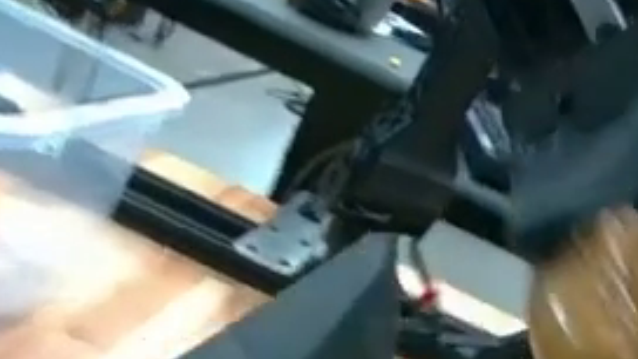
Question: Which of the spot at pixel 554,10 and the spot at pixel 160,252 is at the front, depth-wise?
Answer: spot at pixel 554,10

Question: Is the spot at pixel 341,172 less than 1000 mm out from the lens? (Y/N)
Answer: Y

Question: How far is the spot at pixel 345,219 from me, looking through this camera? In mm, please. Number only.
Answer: 609

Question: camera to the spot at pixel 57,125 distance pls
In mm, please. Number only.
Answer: 374

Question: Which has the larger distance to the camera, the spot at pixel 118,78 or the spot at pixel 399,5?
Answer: spot at pixel 399,5

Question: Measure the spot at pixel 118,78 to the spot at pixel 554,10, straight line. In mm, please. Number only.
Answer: 369

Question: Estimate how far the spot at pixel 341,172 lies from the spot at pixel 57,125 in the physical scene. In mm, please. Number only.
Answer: 269

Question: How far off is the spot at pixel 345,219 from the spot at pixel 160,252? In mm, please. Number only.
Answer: 141

